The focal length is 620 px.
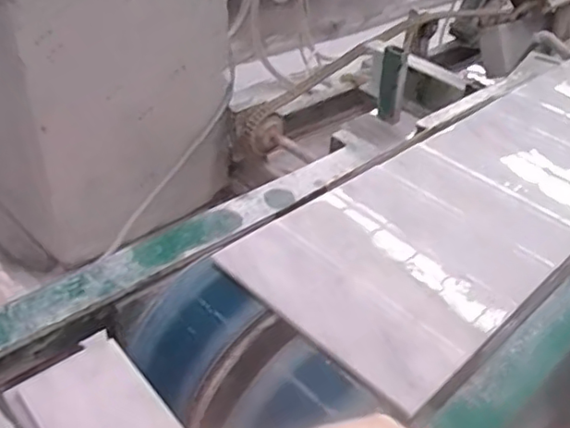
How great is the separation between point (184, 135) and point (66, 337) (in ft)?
3.575

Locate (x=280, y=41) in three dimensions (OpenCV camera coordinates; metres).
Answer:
(-0.014, -0.788, 2.861)

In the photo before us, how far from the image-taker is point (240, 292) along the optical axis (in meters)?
0.722

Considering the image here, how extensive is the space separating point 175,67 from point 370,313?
1145 mm

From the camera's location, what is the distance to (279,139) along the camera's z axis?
184.0cm

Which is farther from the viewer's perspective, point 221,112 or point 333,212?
point 221,112

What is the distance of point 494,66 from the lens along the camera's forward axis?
4.856 ft

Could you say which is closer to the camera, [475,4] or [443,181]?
[443,181]

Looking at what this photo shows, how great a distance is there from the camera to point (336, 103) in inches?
89.93

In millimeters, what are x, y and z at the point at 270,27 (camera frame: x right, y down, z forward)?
(-59, -845, 2848)

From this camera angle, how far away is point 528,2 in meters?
1.491

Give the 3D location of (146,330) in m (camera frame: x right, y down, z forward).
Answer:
(-0.155, 0.134, 0.739)

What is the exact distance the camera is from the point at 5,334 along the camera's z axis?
0.696m

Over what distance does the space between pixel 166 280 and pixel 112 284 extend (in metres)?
0.063

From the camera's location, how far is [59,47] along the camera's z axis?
4.904ft

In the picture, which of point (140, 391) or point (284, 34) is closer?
point (140, 391)

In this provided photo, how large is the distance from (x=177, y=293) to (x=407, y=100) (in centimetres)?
109.1

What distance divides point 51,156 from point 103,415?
1162 millimetres

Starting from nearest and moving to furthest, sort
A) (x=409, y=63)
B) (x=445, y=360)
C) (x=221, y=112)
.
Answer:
(x=445, y=360), (x=409, y=63), (x=221, y=112)

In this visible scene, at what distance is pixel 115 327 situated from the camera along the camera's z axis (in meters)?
0.787

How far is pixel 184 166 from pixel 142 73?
31.8cm

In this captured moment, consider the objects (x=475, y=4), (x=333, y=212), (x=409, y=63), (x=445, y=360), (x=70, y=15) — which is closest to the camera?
(x=445, y=360)

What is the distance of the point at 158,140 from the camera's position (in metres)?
1.748
